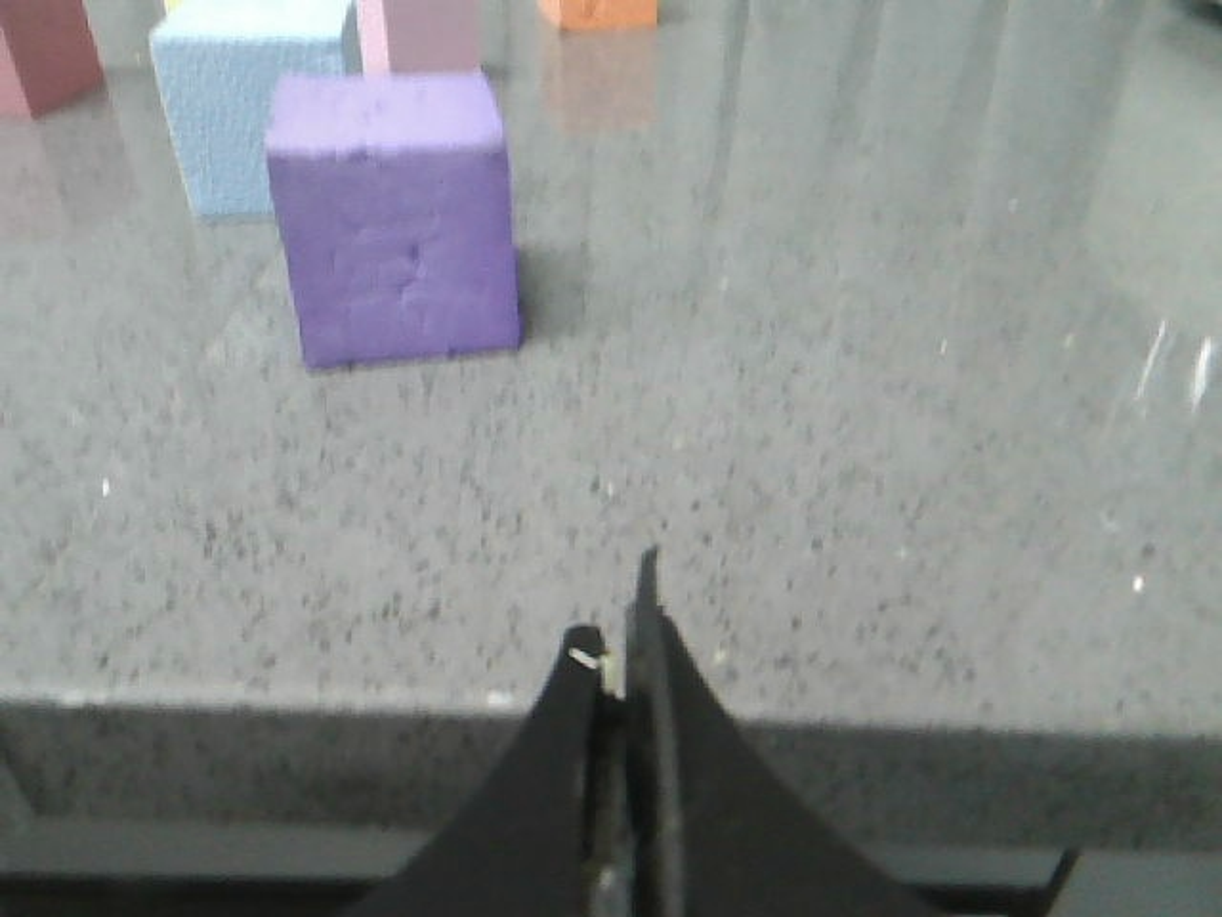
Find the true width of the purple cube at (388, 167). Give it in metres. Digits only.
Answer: 0.057
